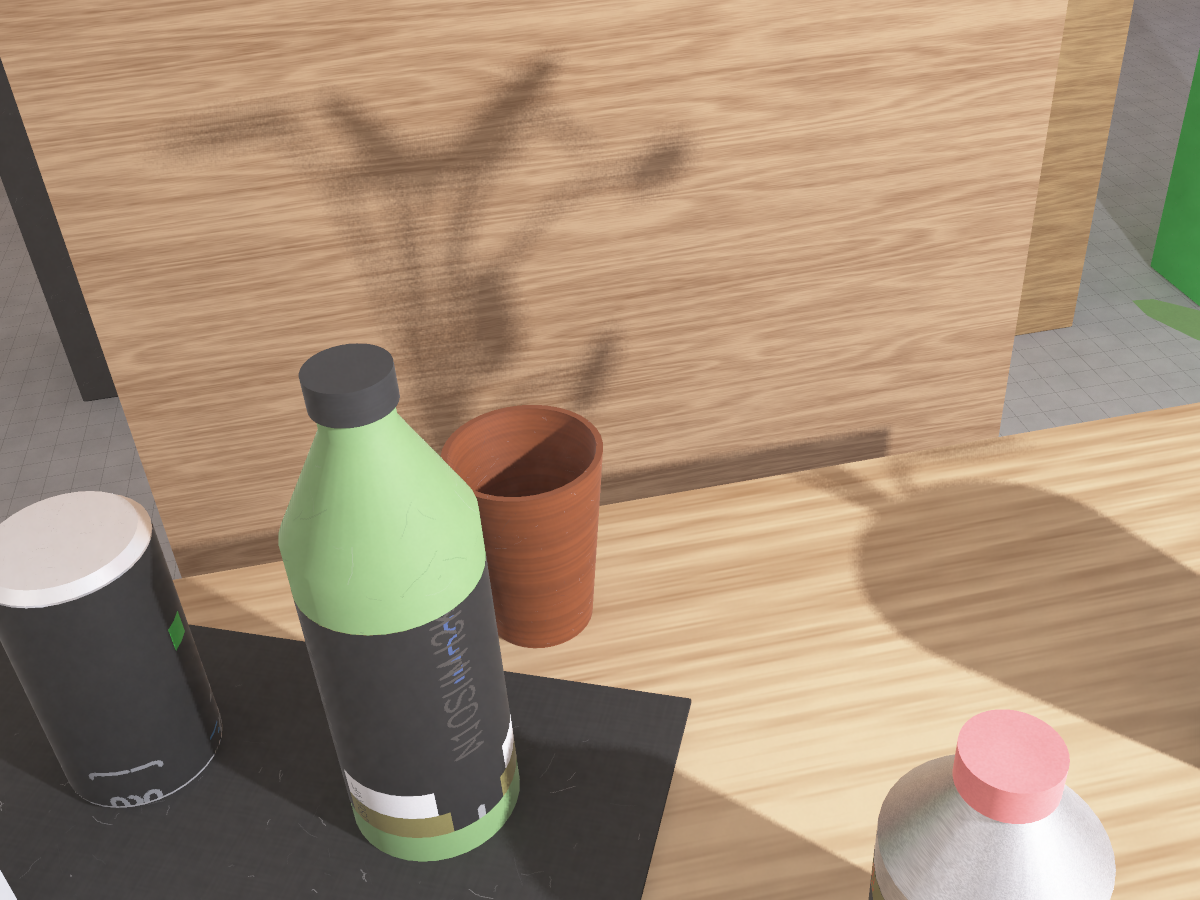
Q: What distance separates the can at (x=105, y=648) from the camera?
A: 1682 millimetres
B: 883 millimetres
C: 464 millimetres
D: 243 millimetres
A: C
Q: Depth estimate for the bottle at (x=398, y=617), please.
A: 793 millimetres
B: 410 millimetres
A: B
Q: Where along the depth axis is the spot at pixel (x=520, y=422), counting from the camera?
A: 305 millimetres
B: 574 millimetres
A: B
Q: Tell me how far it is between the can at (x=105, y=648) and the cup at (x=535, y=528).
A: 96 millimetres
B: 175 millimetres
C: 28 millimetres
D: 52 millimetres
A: B
